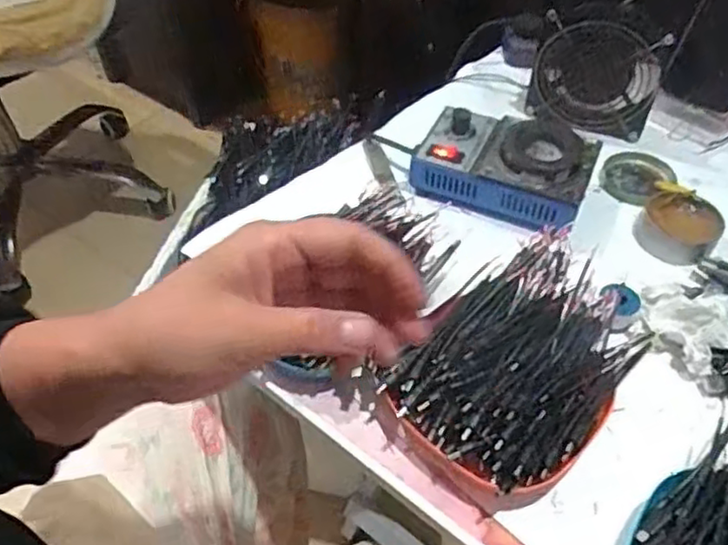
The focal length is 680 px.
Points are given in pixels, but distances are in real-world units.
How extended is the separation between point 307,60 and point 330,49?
7.3 centimetres

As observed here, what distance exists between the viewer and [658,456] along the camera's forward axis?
454 millimetres

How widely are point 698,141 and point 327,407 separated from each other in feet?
1.54

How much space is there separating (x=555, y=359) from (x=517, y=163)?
20.5cm

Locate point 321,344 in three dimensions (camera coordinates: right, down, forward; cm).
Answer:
(-1.8, 3.1, 29.0)

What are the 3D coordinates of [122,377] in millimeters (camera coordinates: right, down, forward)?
(-107, 47, 300)

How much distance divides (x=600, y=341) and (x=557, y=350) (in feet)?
0.13

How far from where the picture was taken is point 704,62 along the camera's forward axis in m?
0.68

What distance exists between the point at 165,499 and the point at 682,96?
62.2 cm

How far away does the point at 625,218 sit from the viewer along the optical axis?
614mm

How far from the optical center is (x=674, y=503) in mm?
397

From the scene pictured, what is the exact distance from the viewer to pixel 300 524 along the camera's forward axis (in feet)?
2.15

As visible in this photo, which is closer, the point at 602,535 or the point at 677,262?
the point at 602,535

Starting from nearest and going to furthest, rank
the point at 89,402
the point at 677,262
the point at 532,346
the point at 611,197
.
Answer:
1. the point at 89,402
2. the point at 532,346
3. the point at 677,262
4. the point at 611,197

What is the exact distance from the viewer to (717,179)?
2.119 ft

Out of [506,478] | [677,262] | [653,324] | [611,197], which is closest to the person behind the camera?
[506,478]

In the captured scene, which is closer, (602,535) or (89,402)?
(89,402)

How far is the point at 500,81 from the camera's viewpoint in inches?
28.97

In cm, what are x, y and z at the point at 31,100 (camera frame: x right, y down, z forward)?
(-78.4, -40.7, 160.6)

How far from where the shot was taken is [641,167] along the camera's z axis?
0.65 m

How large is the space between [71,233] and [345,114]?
63.9cm

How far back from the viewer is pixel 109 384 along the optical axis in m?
0.30

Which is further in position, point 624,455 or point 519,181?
point 519,181
